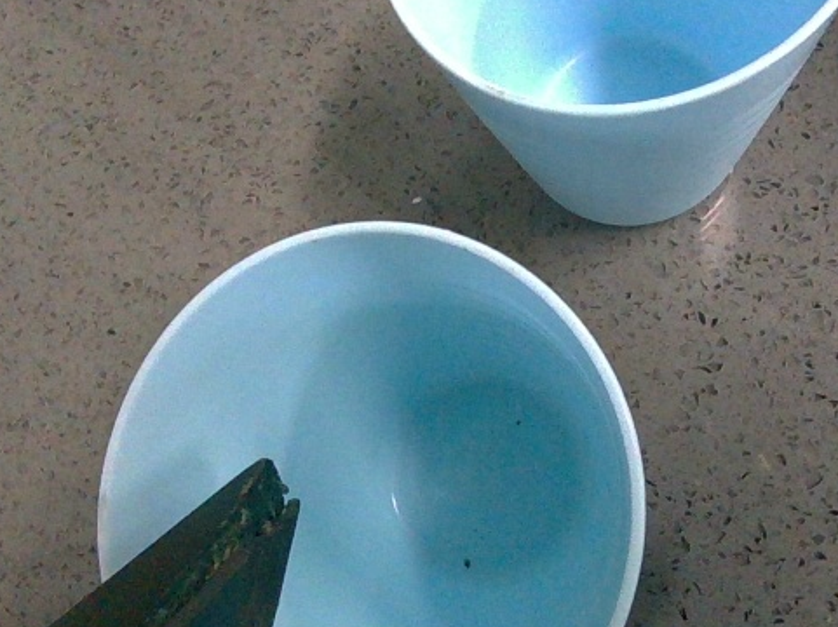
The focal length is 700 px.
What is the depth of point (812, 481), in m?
0.158
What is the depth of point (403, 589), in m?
0.159
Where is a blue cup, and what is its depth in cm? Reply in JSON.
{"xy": [438, 410], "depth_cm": 17.3}
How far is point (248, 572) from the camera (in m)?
0.085
